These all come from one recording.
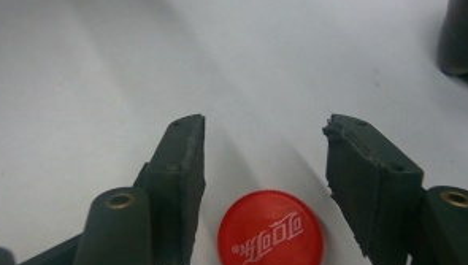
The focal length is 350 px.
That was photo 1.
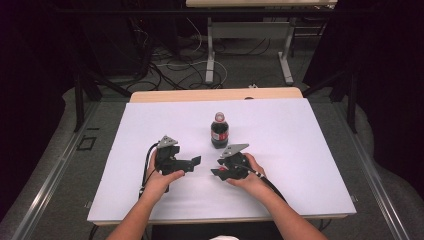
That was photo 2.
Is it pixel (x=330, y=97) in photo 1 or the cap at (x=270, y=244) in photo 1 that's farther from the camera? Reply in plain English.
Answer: My answer is pixel (x=330, y=97) in photo 1.
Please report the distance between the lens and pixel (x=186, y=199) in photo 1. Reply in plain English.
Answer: I'd say 0.071 m.
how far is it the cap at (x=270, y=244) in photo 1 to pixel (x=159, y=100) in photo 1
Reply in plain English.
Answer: Just about 0.071 m.
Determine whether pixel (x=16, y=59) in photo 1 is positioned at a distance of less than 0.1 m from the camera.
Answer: no
